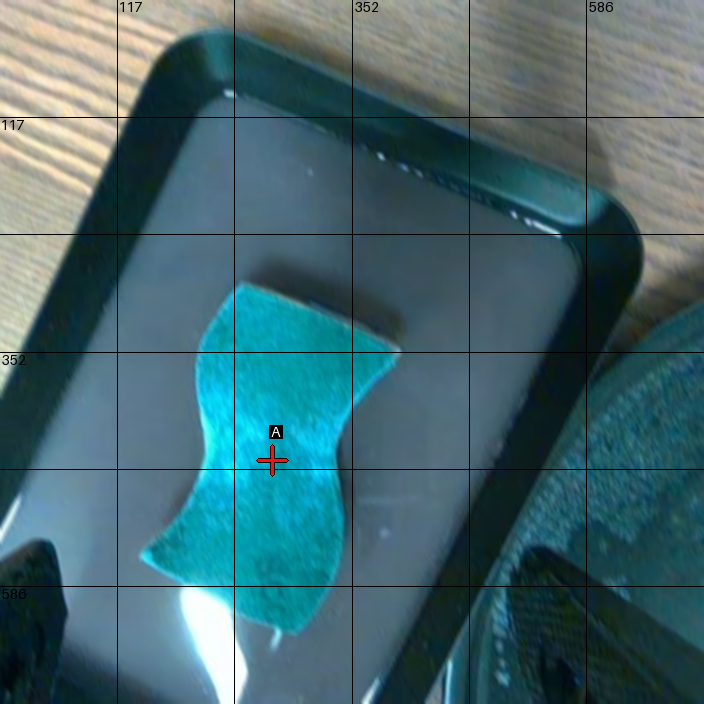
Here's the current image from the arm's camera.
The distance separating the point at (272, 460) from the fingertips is 14.1 centimeters.
